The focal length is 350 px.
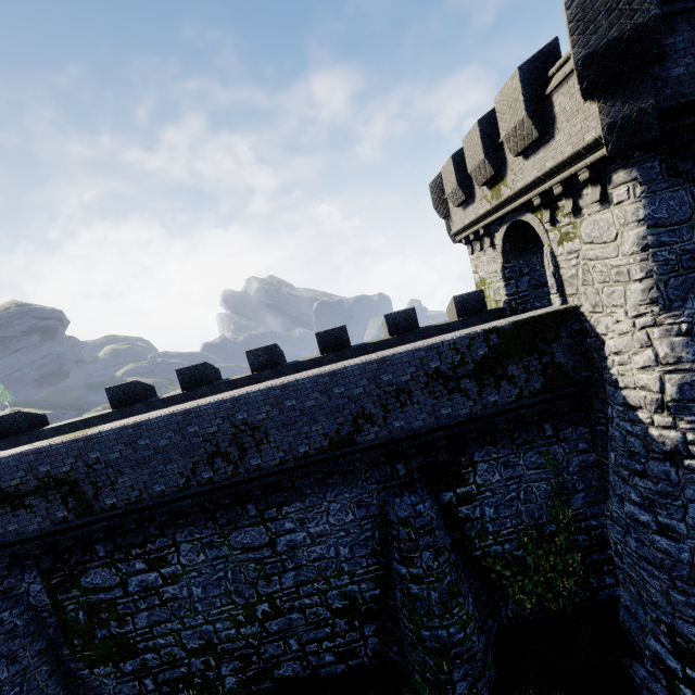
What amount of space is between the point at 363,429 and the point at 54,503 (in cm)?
953

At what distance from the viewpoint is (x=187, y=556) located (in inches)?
445

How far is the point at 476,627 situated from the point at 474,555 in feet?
6.34

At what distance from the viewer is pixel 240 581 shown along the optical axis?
1146 centimetres

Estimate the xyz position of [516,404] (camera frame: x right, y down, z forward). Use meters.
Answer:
(5.19, 1.75, 10.68)

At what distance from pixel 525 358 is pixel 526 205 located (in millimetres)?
5291

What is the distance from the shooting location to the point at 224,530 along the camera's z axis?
11.3m

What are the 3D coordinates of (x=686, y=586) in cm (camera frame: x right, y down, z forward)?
(821, 579, 841)

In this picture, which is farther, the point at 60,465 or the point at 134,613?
the point at 134,613

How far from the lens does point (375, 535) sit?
11.5 meters

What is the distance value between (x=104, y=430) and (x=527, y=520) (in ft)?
45.0

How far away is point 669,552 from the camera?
8.53 meters

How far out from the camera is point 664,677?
946cm

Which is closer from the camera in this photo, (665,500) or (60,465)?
(665,500)

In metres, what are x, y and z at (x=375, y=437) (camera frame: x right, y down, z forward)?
(0.85, 2.75, 10.66)

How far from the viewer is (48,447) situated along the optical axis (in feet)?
33.7

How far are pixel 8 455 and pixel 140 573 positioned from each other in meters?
5.42

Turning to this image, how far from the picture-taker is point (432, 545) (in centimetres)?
1053

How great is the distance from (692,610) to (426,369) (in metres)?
8.54

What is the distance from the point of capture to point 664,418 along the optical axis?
8156mm

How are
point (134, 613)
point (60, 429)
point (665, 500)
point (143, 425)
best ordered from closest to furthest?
1. point (665, 500)
2. point (143, 425)
3. point (134, 613)
4. point (60, 429)

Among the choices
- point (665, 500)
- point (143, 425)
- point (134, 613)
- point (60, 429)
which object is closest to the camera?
point (665, 500)

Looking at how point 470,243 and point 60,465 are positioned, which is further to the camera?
point 470,243
